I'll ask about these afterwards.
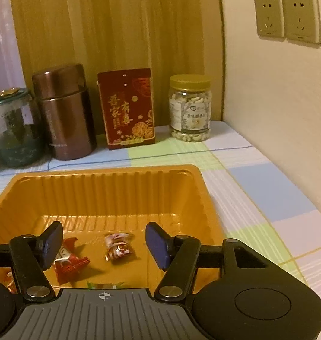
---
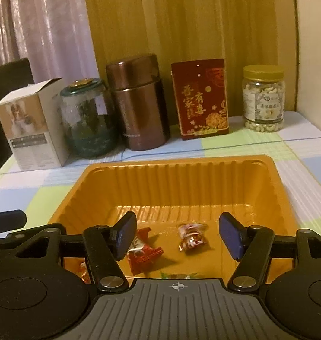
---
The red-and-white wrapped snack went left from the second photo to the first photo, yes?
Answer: yes
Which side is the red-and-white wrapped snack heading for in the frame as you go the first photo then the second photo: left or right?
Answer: right
